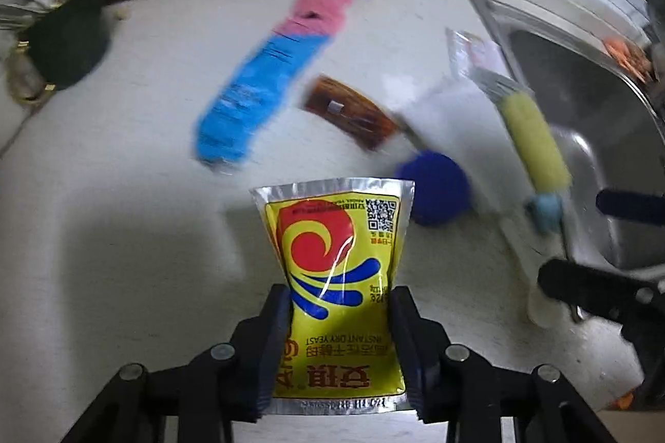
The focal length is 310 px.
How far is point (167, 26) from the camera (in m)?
0.237
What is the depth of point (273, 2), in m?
0.262
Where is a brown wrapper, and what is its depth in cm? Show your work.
Location: (354, 111)
Opposite edges: (312, 87), (388, 137)
Size in pixels = √((388 − 312)² + (137 − 87)²) = 91 px
Actual size ≈ 6.6 cm
Distance from the camera = focal length × actual size ÷ size in pixels = 310 × 6.6 ÷ 91 = 22.5 cm
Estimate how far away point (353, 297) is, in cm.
11.1
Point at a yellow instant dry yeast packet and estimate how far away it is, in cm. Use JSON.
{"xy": [336, 275], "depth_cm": 11.4}
